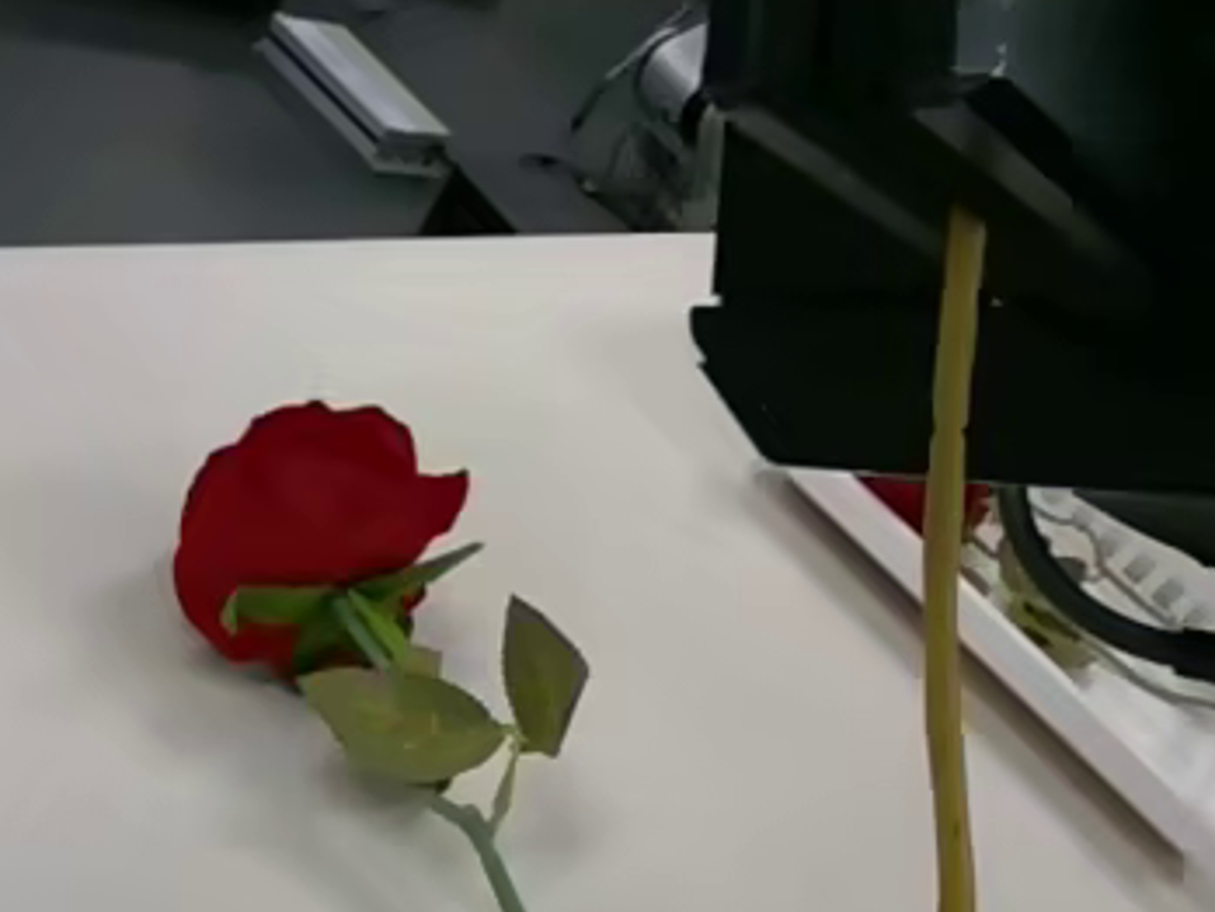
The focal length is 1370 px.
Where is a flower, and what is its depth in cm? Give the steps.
Pixel: (304, 492)
Opposite edges: (185, 616), (404, 432)
Size in pixels = sqrt((404 - 185)^2 + (616 - 432)^2) = 286 px
Real size ≈ 8.6 cm
Depth = focal length * real size / size in pixels = 1370 * 8.6 / 286 = 41.2 cm
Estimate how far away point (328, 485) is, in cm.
41.4
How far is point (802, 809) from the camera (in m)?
0.539
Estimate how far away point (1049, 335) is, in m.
0.142
